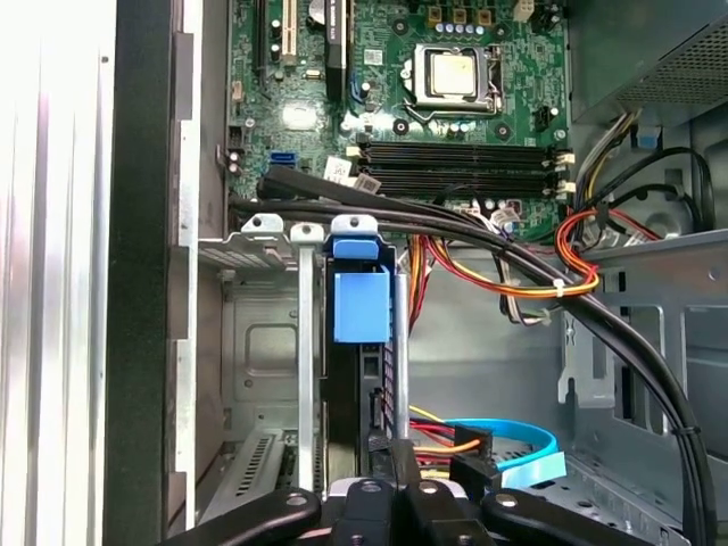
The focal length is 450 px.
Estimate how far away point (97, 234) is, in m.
0.314
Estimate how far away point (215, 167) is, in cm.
28.0
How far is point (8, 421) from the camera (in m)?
0.301
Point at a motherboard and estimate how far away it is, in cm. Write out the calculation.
Pixel: (433, 97)
Endpoints: (229, 119), (567, 119)
Apparent size = 567 - 229 = 338 px
Real size: about 24.5 cm
Distance from the camera = focal length * real size / apparent size = 450 * 24.5 / 338 = 32.6 cm
